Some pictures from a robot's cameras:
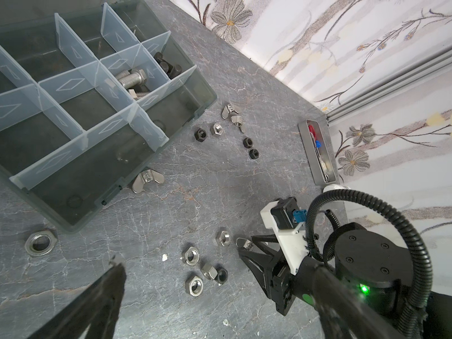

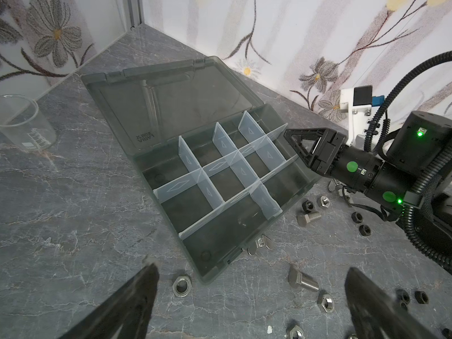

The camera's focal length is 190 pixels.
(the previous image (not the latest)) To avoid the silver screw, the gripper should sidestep right.
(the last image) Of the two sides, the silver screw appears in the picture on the right.
